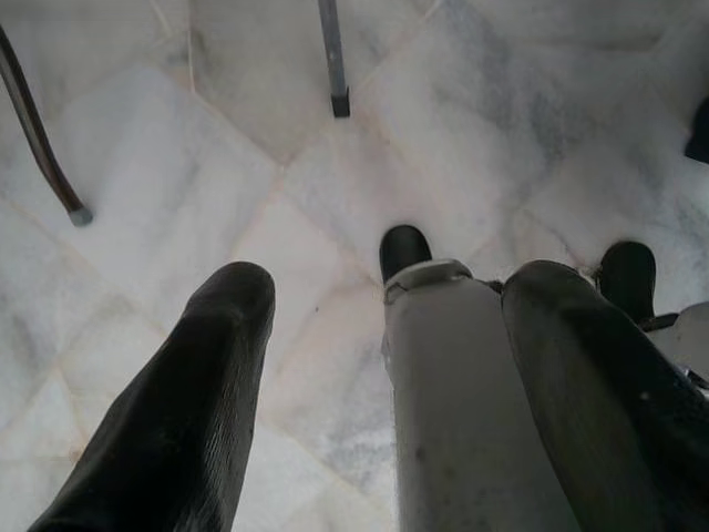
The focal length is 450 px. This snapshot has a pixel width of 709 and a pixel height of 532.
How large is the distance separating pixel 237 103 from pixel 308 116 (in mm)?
97

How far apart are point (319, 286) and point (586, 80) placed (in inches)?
17.33

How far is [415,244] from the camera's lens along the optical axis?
0.57 metres

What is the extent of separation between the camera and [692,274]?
57.9cm

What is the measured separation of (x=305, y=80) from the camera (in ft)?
1.93

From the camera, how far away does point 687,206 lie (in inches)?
22.60

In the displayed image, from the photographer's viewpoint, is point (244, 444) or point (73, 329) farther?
point (73, 329)

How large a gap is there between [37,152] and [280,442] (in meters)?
0.48

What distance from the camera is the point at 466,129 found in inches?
22.97

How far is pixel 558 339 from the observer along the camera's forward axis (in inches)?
3.04

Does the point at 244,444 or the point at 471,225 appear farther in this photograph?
the point at 471,225

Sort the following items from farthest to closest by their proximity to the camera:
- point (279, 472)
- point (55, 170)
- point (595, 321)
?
point (279, 472), point (55, 170), point (595, 321)

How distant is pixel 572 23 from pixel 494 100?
13.8 cm

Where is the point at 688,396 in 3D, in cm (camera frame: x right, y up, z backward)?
(4.5, -1.8, -6.1)

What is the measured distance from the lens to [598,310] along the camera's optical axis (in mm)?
75

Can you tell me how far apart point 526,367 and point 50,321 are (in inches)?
28.30

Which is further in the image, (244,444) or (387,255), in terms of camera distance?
(387,255)

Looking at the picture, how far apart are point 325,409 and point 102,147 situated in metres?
0.47

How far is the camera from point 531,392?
88mm

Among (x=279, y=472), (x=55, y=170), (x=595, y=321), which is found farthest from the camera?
(x=279, y=472)

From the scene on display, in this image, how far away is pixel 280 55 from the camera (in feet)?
1.92

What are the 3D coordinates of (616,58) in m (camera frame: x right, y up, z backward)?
(0.335, 0.268, -0.571)

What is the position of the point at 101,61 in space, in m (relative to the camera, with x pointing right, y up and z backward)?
(-0.347, 0.277, -0.597)
